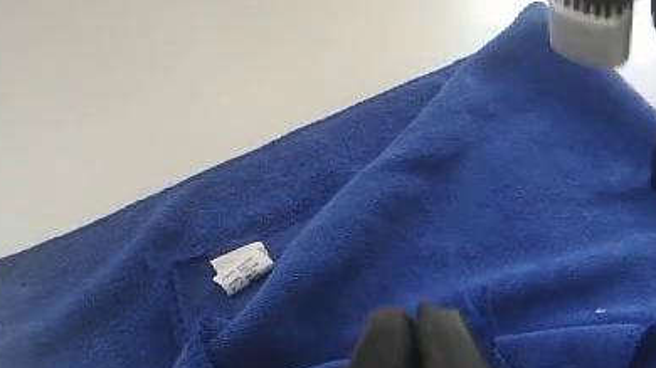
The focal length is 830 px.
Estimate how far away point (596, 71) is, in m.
0.478
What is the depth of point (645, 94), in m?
0.474
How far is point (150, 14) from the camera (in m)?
0.530
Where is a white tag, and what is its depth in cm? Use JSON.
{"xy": [241, 266], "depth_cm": 40.0}
